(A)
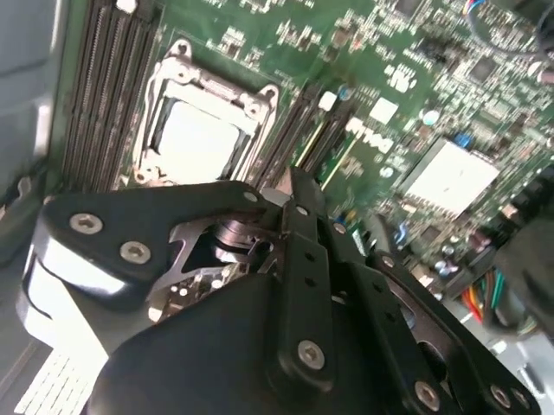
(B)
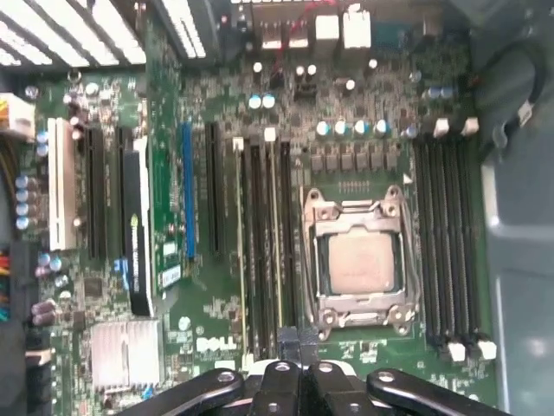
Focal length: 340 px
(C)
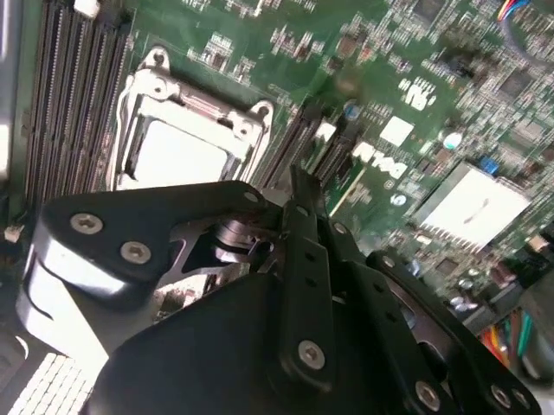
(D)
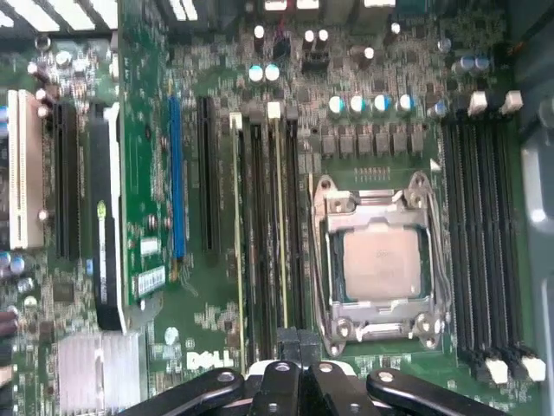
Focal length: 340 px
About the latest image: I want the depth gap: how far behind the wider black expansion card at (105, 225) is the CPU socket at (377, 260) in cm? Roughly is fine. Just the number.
6
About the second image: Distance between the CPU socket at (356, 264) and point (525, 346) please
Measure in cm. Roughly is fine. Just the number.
12
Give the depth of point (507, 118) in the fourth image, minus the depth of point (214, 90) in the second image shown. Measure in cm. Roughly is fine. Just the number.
-5
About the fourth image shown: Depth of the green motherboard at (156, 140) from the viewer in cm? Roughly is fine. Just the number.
17
